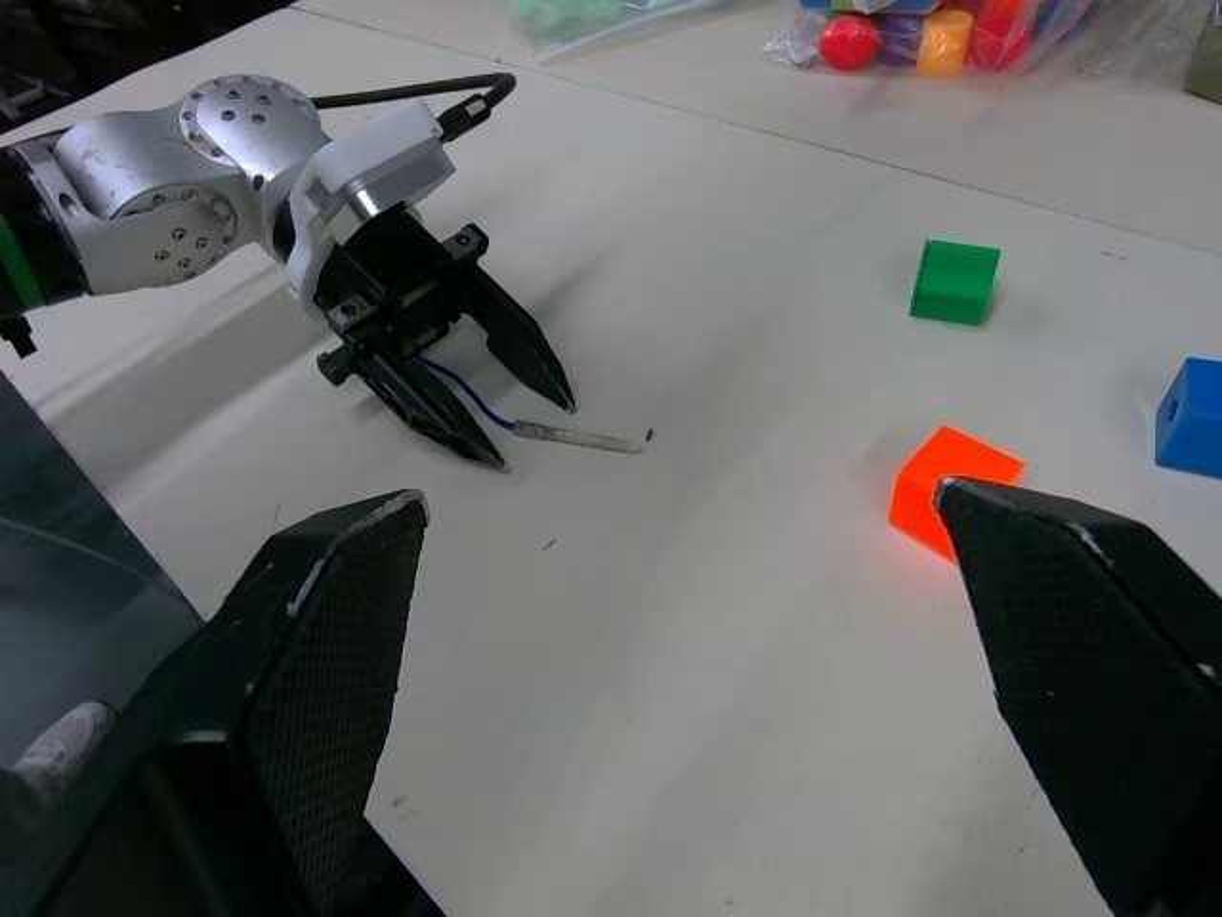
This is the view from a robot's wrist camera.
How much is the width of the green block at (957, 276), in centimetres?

2.9 cm

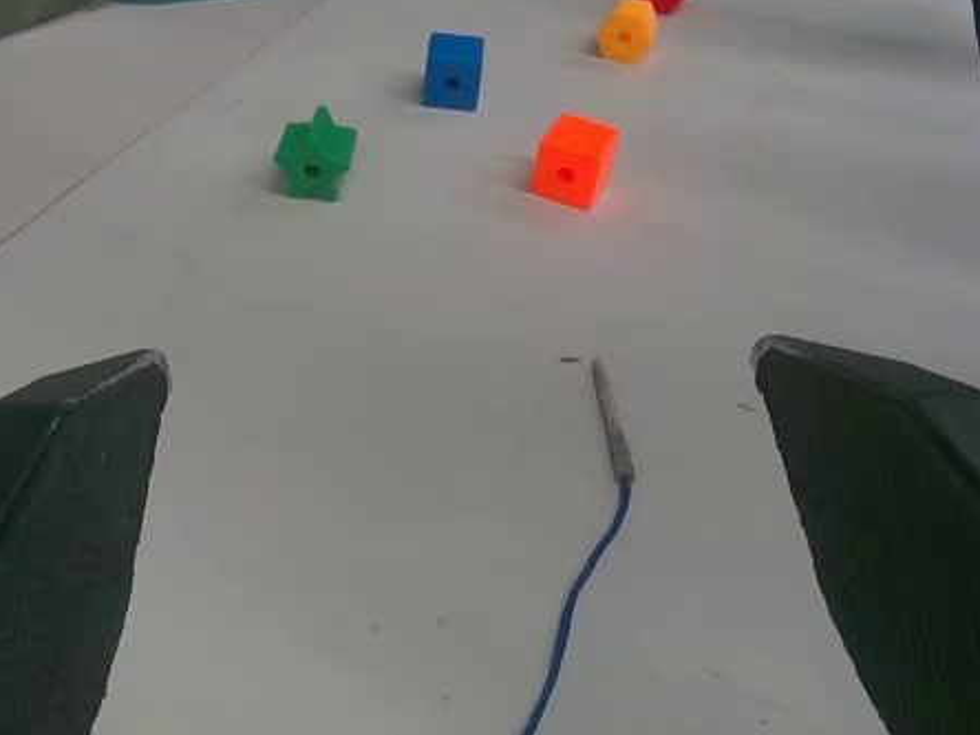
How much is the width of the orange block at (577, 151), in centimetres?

3.1 cm

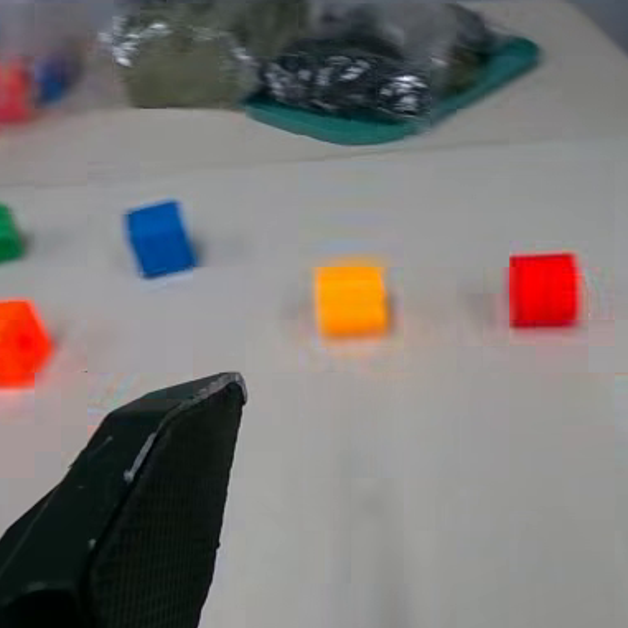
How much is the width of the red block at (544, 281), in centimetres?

2.9 cm

